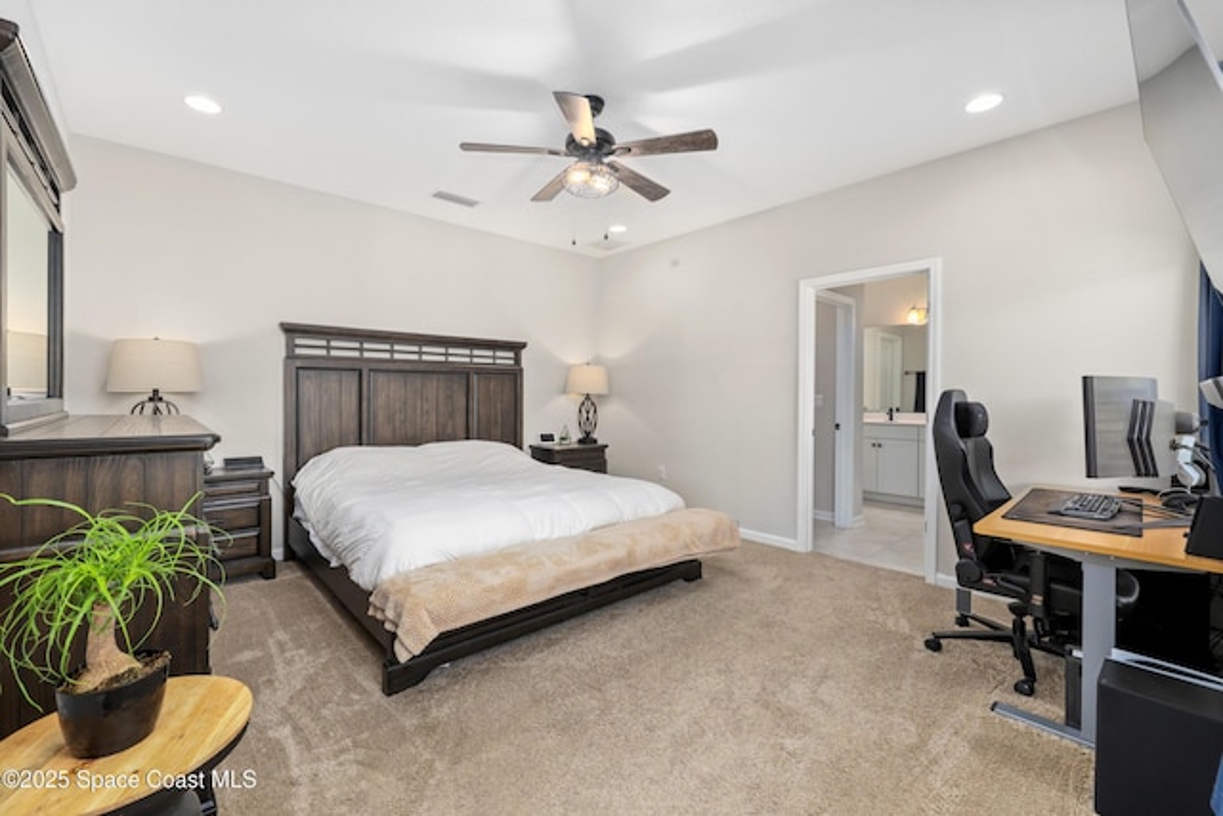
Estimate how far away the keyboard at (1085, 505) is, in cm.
227.7
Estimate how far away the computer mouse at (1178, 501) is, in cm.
239.5
